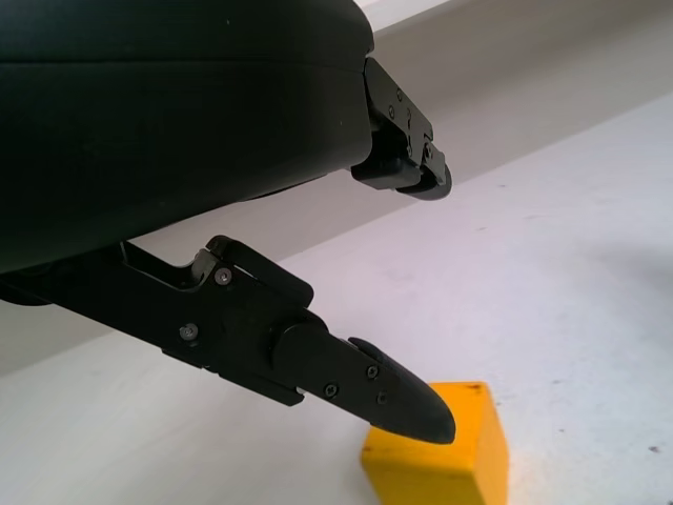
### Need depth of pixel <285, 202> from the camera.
49.8 cm

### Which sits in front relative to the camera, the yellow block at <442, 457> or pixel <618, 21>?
the yellow block at <442, 457>

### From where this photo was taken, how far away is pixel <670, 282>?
24.0 cm

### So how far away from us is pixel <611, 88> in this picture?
51.6 cm

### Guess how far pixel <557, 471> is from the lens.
17.0 cm

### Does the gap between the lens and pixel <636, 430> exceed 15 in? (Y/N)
N

